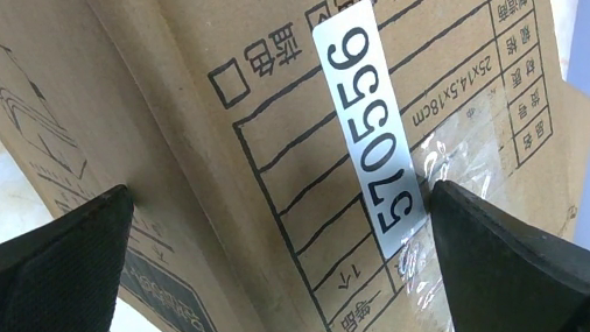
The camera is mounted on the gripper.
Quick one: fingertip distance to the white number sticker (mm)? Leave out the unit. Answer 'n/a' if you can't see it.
37
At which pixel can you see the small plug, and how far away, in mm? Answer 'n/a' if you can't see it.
n/a
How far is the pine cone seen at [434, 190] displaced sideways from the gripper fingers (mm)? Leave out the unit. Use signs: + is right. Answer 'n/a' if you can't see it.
n/a
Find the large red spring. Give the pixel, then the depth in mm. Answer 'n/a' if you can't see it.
n/a
